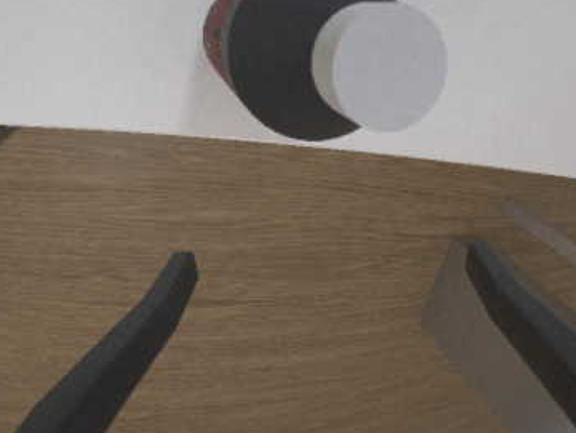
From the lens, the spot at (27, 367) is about 40.8 in away.
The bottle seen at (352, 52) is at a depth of 3.1 in.
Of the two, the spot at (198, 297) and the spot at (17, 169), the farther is the spot at (198, 297).
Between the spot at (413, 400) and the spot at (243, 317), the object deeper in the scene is the spot at (413, 400).
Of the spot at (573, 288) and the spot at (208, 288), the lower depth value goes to the spot at (208, 288).
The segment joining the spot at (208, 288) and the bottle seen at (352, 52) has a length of 41.8 in.
